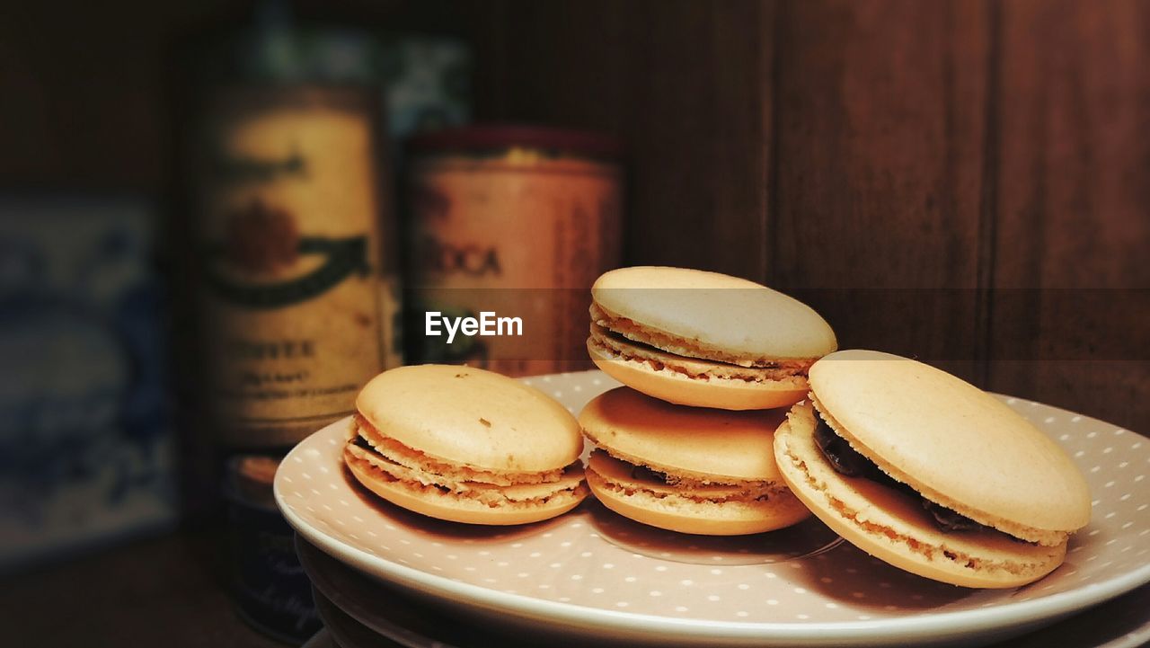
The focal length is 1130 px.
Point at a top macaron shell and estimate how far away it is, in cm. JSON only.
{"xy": [950, 439], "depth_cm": 18.4}
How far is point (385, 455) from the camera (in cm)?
21.1
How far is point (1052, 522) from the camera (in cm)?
17.8
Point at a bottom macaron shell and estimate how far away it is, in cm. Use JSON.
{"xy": [902, 523], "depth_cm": 18.3}
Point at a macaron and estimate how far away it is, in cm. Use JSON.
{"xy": [929, 473], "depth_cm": 17.7}
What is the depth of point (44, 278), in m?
0.229
